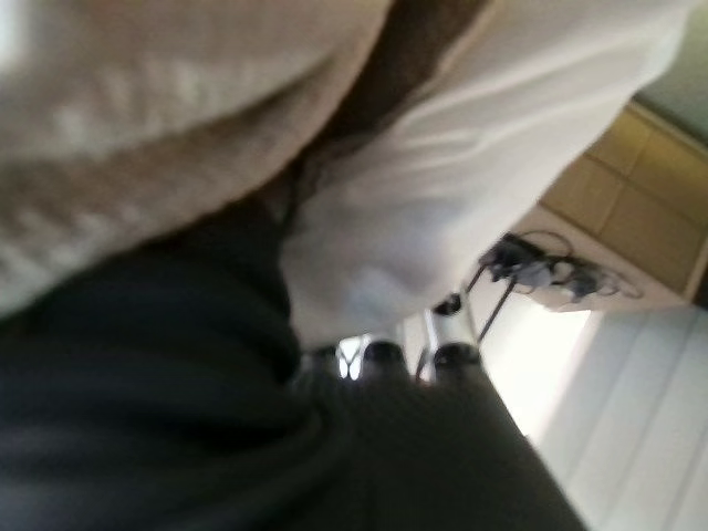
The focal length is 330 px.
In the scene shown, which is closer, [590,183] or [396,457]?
[396,457]

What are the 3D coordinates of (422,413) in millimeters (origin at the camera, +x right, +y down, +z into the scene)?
(21, 31, 71)

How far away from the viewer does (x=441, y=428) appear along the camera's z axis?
0.222 ft

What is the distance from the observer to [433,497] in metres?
0.054

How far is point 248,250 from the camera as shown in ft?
0.219

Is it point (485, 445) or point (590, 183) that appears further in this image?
point (590, 183)

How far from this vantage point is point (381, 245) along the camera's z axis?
0.330 feet

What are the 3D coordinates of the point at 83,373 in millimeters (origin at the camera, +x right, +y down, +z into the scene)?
(-32, 14, 43)

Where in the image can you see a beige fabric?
(167,111)

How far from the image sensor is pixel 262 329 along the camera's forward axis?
0.060 metres

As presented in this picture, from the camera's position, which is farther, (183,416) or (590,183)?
(590,183)

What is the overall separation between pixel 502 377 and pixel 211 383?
1.041m

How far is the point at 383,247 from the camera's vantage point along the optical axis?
10.1 centimetres

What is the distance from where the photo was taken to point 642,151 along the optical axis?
22.43 inches

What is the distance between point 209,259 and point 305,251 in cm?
4.6

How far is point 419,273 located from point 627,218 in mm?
680

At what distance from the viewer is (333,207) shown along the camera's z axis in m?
0.098

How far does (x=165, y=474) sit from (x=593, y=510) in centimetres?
109.8
